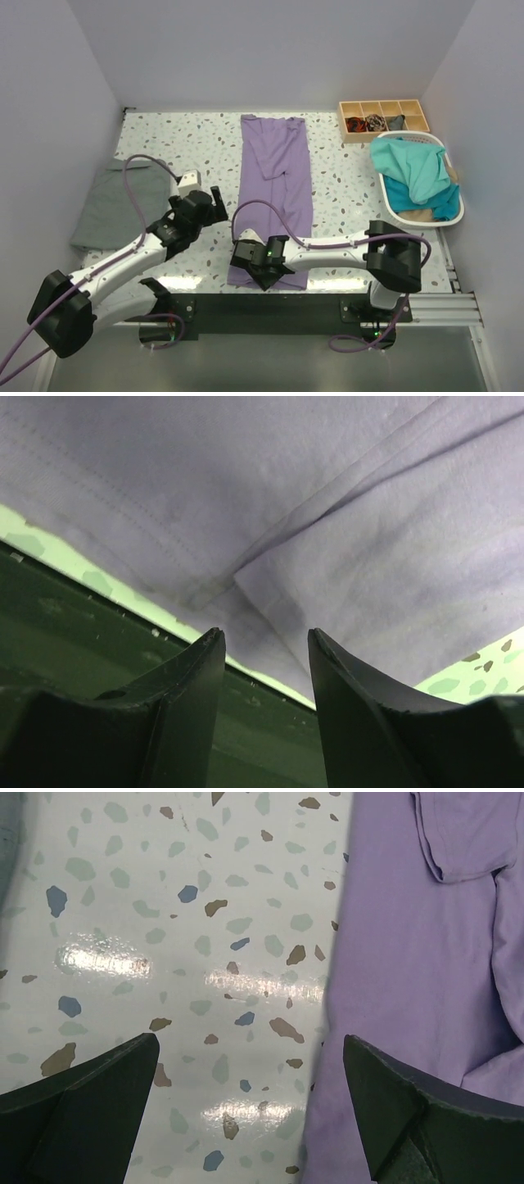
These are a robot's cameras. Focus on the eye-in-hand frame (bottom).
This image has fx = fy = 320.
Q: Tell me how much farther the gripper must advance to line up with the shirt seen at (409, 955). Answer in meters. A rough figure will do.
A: ~0.12 meters
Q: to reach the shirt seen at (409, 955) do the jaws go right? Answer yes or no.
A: Yes
